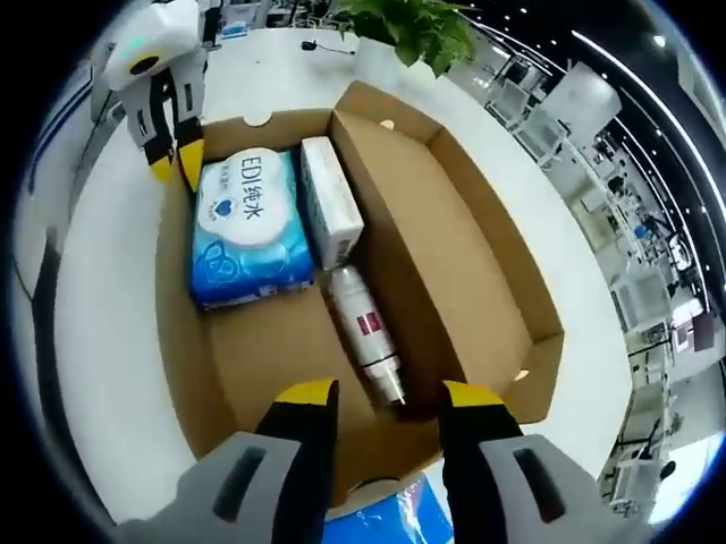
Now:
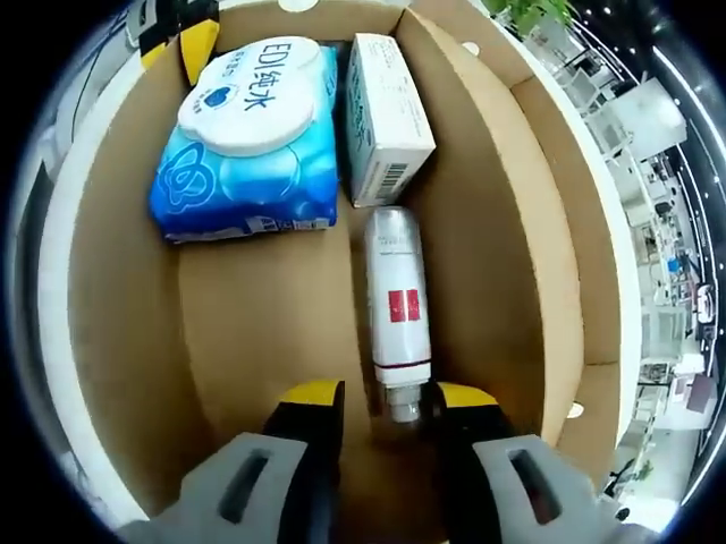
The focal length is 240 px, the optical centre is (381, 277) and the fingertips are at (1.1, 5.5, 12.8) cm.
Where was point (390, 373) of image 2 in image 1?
[373, 368]
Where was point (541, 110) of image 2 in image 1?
[452, 156]
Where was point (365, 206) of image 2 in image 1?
[331, 269]
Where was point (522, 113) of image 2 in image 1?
[437, 164]
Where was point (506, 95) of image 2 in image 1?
[420, 154]
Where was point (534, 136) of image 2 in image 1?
[449, 180]
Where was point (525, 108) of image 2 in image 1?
[440, 157]
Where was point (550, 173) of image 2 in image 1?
[466, 209]
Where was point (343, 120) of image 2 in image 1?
[305, 209]
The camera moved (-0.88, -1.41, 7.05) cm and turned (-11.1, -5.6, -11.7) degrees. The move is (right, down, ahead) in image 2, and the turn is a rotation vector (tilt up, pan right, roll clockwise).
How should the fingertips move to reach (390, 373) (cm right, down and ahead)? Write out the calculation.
In image 1: (373, 368)
Lens distortion: small
Without the rotation = (373, 368) rotated by (11.1, 5.6, 11.7) degrees = (383, 317)
Parallax in y = 317 − 373 = -56 px
Pixels from centre = 317 − 277 = 40 px
Depth = (focal length × move down − pixels from centre × move ahead) / parallax = (240 × (-1.41) − 40 × 7.05) / (-56) = (-338.4 − 282) / (-56) = -620.4 / (-56) = 11.1 cm
Right of the camera ≈ 0.4 cm
Down from the camera ≈ 4.8 cm
Offset = (right, down, depth) − fingertips = (0.4, 4.8, 11.1) − (1.1, 5.5, 12.8) = (-0.7, -0.7, -1.7) cm
Between the fingers? yes
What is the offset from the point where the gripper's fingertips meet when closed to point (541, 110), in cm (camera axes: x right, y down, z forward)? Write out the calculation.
In image 1: (452, 156)
Lens distortion: too large to triangulate
Depth by eye ≈ 15.3 cm
Right of the camera ≈ 15.8 cm
Down from the camera ≈ -16.5 cm
Offset = (right, down, depth) − fingertips = (15.8, -16.5, 15.3) − (1.1, 5.5, 12.8) = (14.7, -22.0, 2.5) cm
Between the fingers? no
